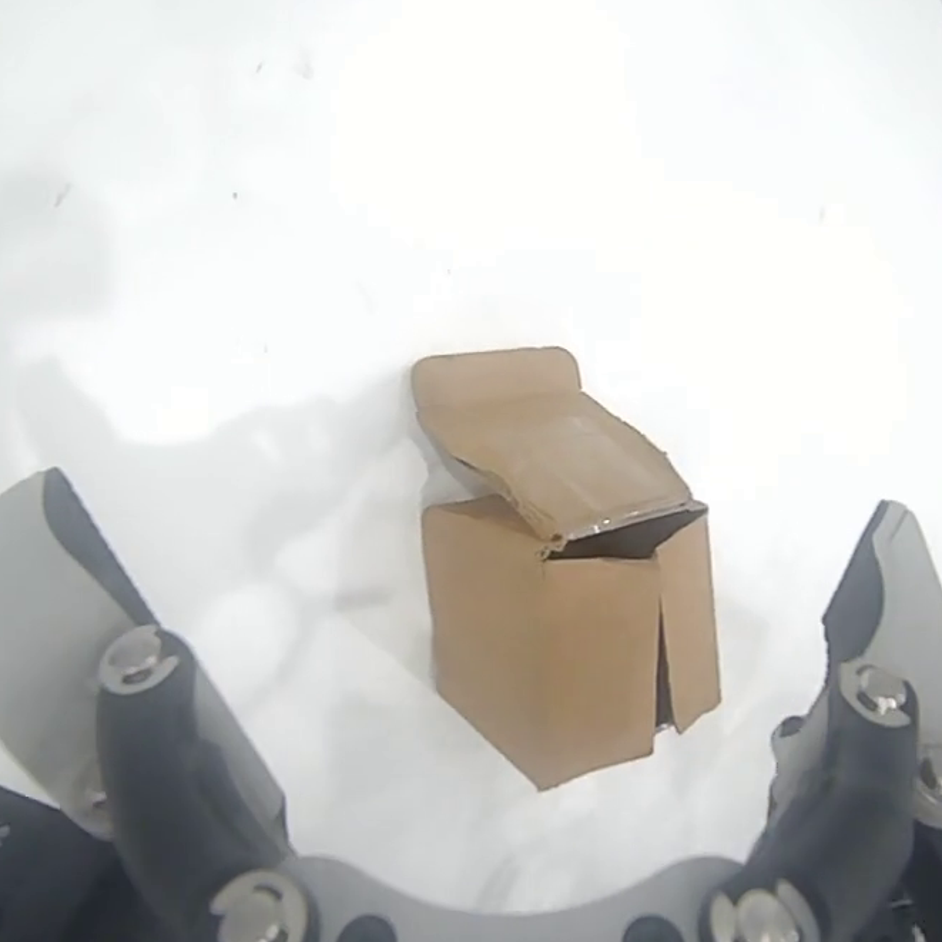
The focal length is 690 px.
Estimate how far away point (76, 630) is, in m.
0.087
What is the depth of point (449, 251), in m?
0.265
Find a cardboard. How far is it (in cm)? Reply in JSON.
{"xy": [572, 589], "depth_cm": 21.6}
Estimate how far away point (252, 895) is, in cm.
6.1
